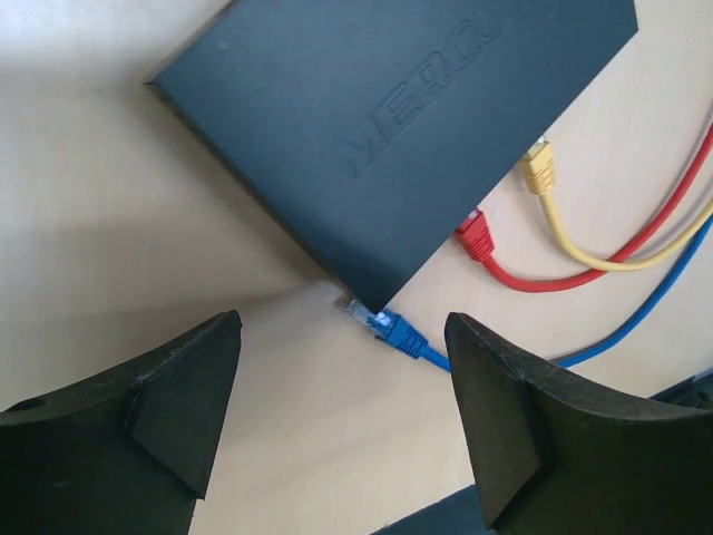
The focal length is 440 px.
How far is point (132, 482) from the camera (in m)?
0.080
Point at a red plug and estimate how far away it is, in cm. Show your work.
Pixel: (474, 236)
Edge pixels: (461, 244), (488, 231)
Size in pixels = √((488 − 461)² + (244 − 231)²) = 30 px
Actual size ≈ 1.3 cm
Distance from the camera = focal length × actual size ÷ size in pixels = 440 × 1.3 ÷ 30 = 19.1 cm
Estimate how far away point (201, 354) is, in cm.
11.4
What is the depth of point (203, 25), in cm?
11.9
